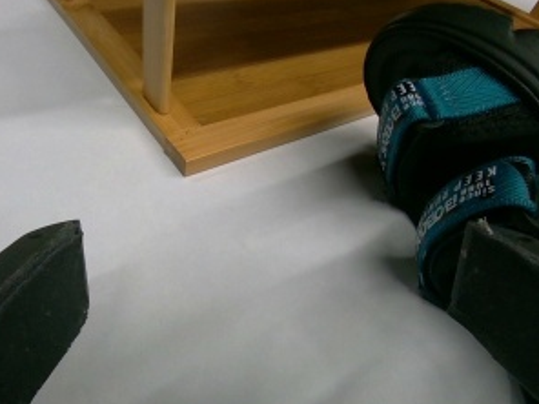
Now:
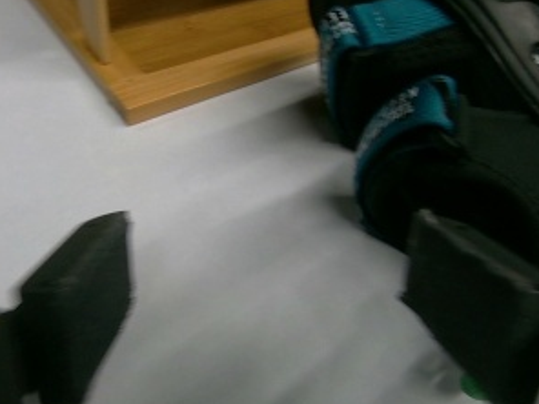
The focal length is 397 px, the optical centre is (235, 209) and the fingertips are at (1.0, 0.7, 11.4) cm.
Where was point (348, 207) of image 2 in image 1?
[404, 272]
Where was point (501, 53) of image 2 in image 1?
out of view
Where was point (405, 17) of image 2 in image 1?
[471, 92]
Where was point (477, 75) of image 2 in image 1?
out of view
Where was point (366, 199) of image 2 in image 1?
[431, 268]
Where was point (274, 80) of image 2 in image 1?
[322, 136]
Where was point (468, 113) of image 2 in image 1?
out of view
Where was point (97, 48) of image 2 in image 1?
[156, 98]
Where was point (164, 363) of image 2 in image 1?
out of view
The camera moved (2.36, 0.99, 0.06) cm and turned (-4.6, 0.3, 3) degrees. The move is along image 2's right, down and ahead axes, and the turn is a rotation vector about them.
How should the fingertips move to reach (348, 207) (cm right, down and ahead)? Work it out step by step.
Match in image 1: (404, 272)
Lens distortion: small
Without the rotation = (404, 272) rotated by (4.6, -0.3, -3) degrees = (402, 231)
Shift in x = 402 − 348 = 54 px
Pixels from centre = 402 − 235 = 167 px
Depth = (focal length × move right − pixels from centre × move ahead) / shift = (397 × 2.36 − 167 × 0.06) / 54 = (936.92 − 10.02) / 54 = 926.9 / 54 = 17.2 cm
Right of the camera = (x − centre x) × depth / focal length = (348 − 235) × 17.2 / 397 = 4.9 cm
Down from the camera = (y − centre y) × depth / focal length = (207 − 209) × 17.2 / 397 = -0.1 cm
Offset = (right, down, depth) − fingertips = (4.9, -0.1, 17.2) − (1.0, 0.7, 11.4) = (3.9, -0.8, 5.8) cm
Between the fingers? no
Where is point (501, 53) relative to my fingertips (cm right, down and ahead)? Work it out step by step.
Match in image 1: out of view, so can't triangulate
Depth by eye ≈ 13.3 cm
Right of the camera = (x − centre x) × depth / focal length = (501 − 235) × 13.3 / 397 = 8.9 cm
Down from the camera = (y − centre y) × depth / focal length = (53 − 209) × 13.3 / 397 = -5.2 cm
Offset = (right, down, depth) − fingertips = (8.9, -5.2, 13.3) − (1.0, 0.7, 11.4) = (7.9, -5.9, 1.9) cm
Between the fingers? no
